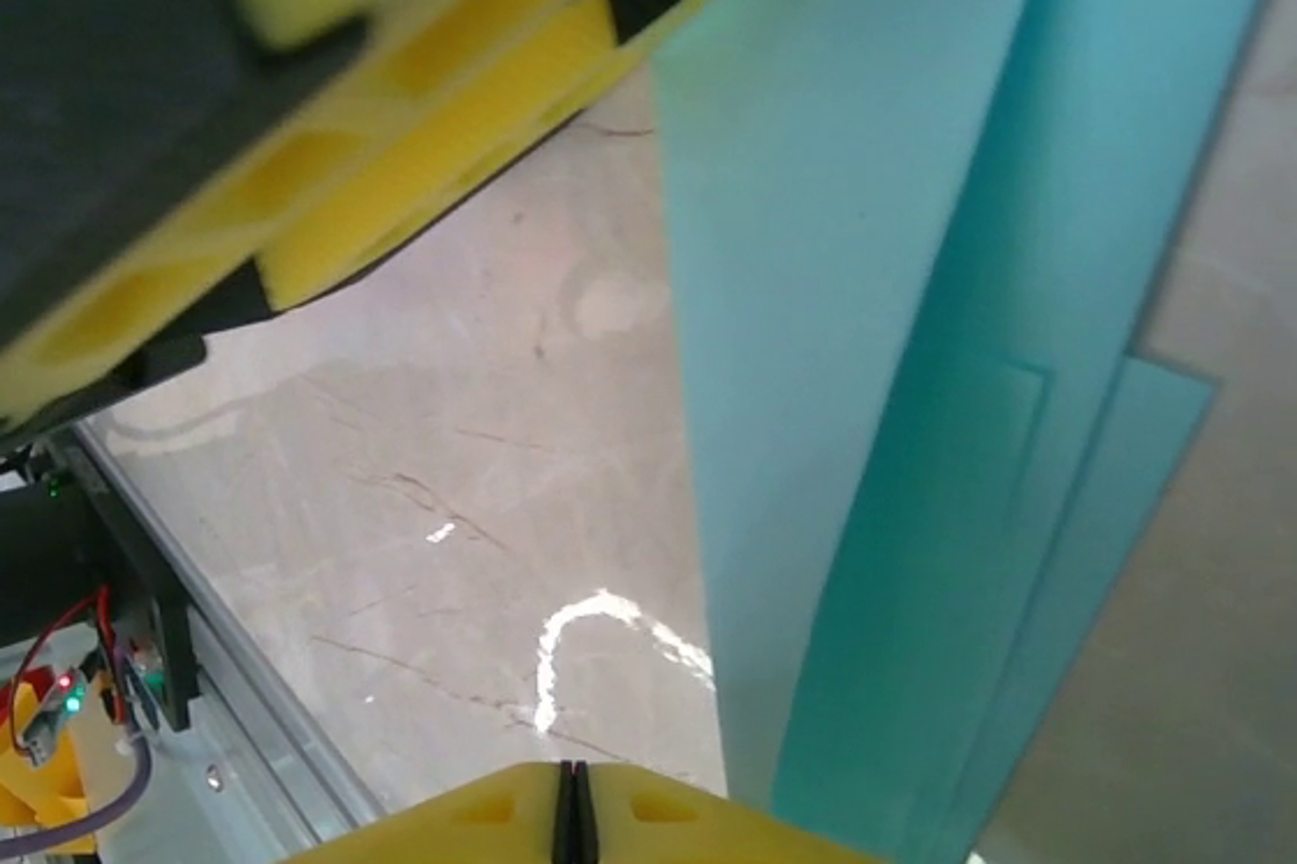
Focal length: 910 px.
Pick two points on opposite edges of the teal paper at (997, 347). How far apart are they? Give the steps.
Real span ≈ 1.5 cm
Edge pixels: (920, 318), (1108, 389)
Span in pixels = √((1108 − 920)² + (389 − 318)²) = 201 px
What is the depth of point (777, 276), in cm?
8.7
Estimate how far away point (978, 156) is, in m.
0.069
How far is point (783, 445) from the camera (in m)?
0.091
